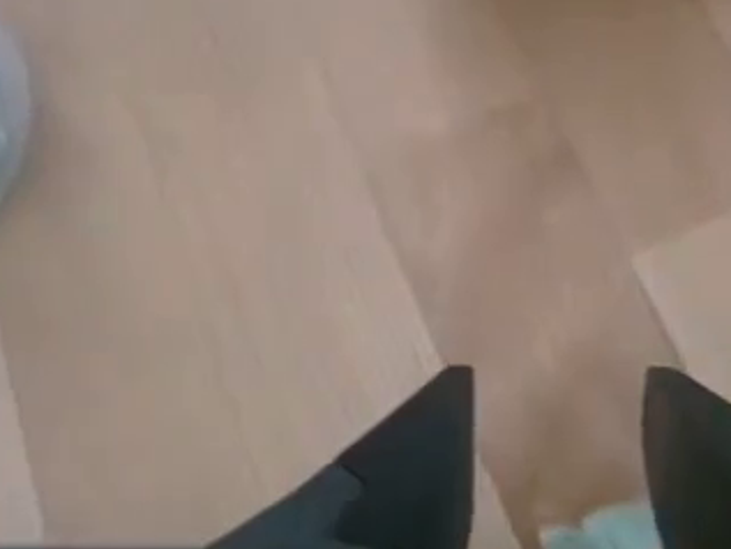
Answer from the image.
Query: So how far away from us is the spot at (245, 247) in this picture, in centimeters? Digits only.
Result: 18.1
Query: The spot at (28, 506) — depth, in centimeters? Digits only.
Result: 17.3
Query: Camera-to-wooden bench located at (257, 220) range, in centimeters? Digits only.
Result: 18.2
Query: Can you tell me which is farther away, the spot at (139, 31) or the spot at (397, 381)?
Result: spot at (139, 31)
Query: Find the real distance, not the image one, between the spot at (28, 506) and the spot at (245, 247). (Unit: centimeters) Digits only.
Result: 7.2
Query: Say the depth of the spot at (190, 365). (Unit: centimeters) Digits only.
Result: 17.5
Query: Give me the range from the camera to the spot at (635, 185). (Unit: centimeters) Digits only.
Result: 16.4
